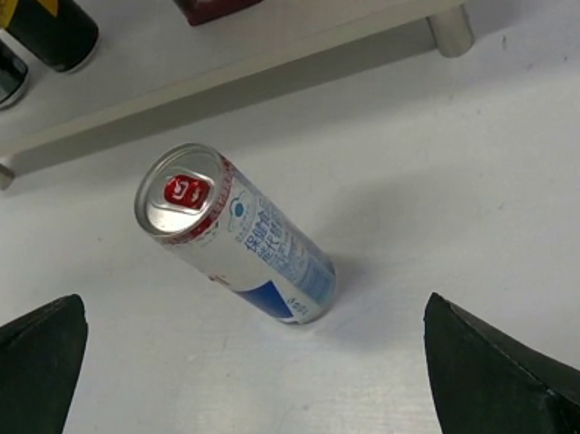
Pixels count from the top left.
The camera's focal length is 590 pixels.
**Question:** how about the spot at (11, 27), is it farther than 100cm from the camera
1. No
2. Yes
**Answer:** 1

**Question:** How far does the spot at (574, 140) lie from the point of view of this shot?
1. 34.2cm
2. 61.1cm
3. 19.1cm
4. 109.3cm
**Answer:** 1

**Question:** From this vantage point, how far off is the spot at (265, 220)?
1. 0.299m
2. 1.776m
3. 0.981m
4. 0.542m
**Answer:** 1

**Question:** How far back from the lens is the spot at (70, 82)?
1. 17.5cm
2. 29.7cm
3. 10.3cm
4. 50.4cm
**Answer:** 4

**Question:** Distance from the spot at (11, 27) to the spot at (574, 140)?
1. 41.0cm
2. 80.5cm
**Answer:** 1

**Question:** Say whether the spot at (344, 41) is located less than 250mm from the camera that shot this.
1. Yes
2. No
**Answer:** 2

